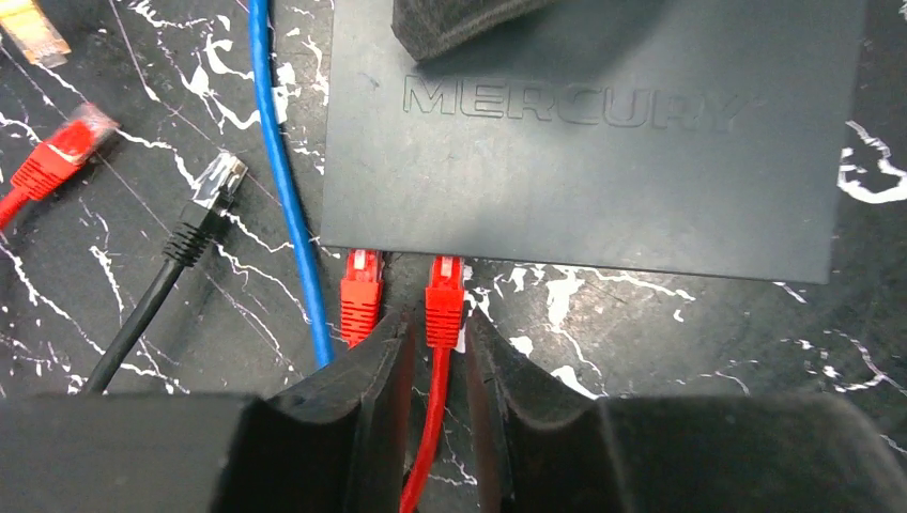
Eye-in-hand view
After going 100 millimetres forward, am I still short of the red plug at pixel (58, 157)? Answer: No
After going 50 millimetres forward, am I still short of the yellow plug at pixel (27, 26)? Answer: Yes
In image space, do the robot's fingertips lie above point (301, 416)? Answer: Yes
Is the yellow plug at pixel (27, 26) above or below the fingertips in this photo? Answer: Above
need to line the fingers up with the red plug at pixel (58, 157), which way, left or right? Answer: Left
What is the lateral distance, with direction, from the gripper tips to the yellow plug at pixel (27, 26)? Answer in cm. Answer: Left 12.7 centimetres
